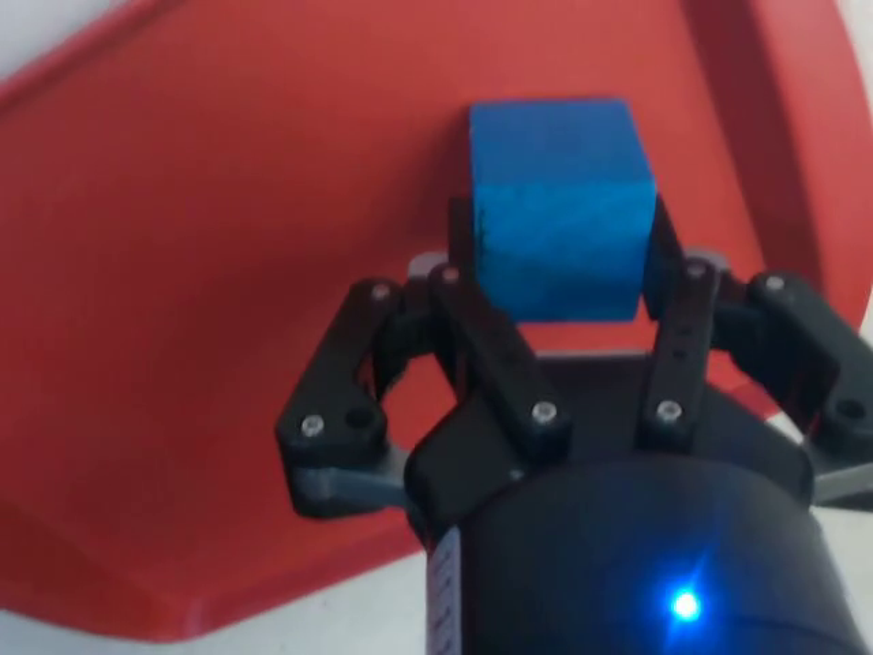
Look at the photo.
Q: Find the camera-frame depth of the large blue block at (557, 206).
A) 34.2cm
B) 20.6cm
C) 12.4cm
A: B)
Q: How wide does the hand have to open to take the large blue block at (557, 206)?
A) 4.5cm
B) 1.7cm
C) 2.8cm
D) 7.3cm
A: A)
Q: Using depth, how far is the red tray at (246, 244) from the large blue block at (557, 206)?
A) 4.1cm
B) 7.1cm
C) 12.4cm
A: C)
